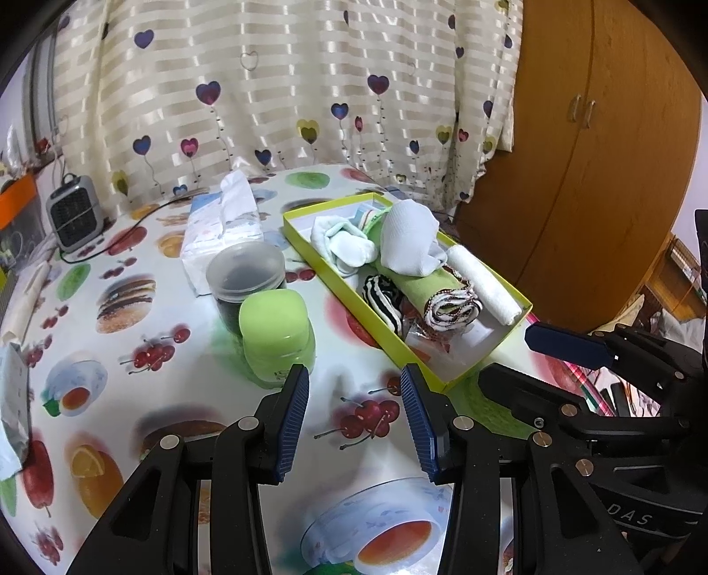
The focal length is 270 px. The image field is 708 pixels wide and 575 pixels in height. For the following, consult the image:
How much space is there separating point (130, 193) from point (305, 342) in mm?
642

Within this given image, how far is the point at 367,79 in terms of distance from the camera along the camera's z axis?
0.58 m

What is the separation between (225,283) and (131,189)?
1.833 ft

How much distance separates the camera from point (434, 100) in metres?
0.67

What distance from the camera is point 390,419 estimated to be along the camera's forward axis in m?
0.19

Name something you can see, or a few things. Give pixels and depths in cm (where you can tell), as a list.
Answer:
- soft tissue pack (221, 230): 23.4 cm
- lime green jar (277, 340): 16.7 cm
- clear tub (246, 276)
- fruit-print desk (132, 274): 28.1 cm

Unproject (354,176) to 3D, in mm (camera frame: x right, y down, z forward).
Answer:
(3, -254, 518)

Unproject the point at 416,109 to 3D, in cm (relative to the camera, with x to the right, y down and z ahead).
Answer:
(19.6, -59.5, 67.9)

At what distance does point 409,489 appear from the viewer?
0.15m

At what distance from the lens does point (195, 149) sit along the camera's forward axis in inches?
19.64

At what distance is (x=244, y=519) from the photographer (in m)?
0.04

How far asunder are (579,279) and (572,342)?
849 mm

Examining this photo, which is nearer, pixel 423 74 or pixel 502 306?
pixel 502 306

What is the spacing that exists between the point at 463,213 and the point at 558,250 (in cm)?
45.6

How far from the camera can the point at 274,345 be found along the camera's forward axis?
0.17m

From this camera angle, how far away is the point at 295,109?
1.849 feet

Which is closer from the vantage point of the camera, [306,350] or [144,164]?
[306,350]

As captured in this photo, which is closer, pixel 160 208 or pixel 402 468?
pixel 402 468
